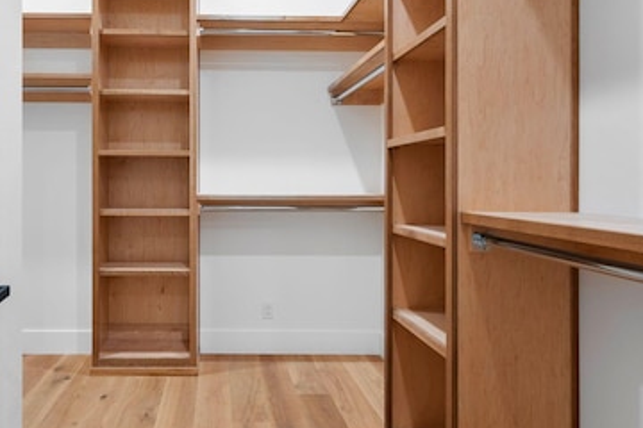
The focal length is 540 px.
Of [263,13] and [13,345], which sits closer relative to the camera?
[13,345]

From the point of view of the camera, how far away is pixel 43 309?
3.15 meters

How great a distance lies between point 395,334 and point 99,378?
65.7 inches

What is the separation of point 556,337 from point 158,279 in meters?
2.20

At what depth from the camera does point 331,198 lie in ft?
9.99

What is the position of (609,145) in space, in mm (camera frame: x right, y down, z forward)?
(735, -184, 1551)

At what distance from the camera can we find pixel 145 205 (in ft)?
10.2

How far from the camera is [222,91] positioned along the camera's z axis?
3277 millimetres

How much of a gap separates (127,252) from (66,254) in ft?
1.41

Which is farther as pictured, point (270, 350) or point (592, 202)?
point (270, 350)

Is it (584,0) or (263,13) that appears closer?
(584,0)

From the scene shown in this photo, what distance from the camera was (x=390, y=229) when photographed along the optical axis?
221 centimetres

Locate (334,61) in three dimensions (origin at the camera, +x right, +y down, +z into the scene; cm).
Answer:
(7, -96, 340)

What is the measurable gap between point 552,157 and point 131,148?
7.41 ft

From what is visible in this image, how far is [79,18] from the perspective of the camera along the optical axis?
284 cm

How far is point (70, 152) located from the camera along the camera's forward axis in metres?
3.13

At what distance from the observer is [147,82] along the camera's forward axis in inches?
122

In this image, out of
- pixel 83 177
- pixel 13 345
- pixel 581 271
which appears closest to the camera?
pixel 13 345

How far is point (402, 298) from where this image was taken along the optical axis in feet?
7.35

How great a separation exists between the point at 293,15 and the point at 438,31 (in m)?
1.81

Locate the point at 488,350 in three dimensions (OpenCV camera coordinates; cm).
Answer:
(46, 38, 165)

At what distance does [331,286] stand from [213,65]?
1.57 m

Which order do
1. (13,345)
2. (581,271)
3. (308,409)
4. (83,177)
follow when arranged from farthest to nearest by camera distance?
(83,177), (308,409), (581,271), (13,345)
